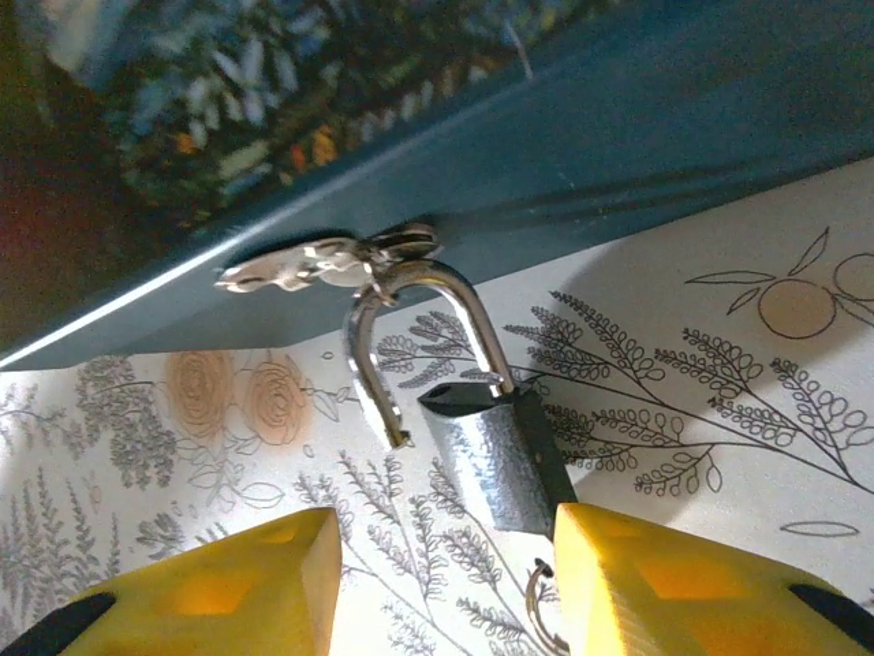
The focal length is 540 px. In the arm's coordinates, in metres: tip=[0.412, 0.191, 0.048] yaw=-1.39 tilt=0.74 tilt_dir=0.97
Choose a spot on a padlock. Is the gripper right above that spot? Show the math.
Padlock: pixel (495, 458)
Where the gripper would land: (489, 509)
Gap right in the image ~ 0.003 m
Gap up in the image ~ 0.011 m
Image right, in the arm's axes = (cos(yaw), sin(yaw)) = (cos(-1.39), sin(-1.39)) = (0.180, -0.984)
Image up, in the arm's axes = (-sin(yaw), cos(yaw)) = (0.984, 0.180)
Move = gap right * image right + gap up * image up = 0.003 * (0.180, -0.984) + 0.011 * (0.984, 0.180) = (0.011, -0.001) m
New position = tip + move = (0.412, 0.191) + (0.011, -0.001) = (0.423, 0.190) m
Length of the move = sqrt(0.011**2 + (-0.001)**2) = 0.011 m
Lined up (within 0.02 m)? 0.011 < 0.02, so yes
